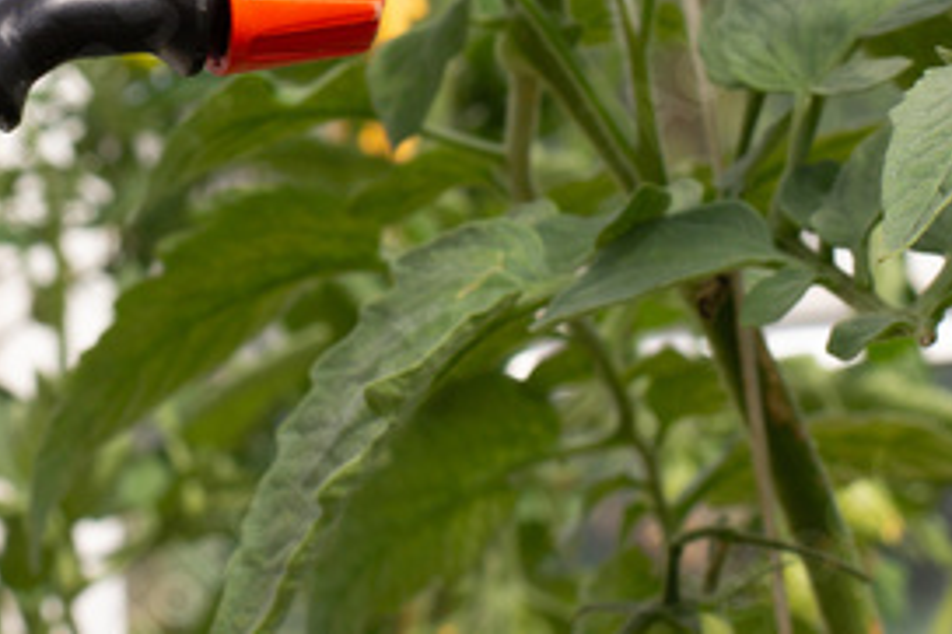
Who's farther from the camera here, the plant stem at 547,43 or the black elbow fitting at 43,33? Between the plant stem at 547,43 and the black elbow fitting at 43,33, the one lying at greater depth is the plant stem.
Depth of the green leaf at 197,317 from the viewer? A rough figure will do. Looking through the camera, the green leaf at 197,317 is about 641 millimeters away.
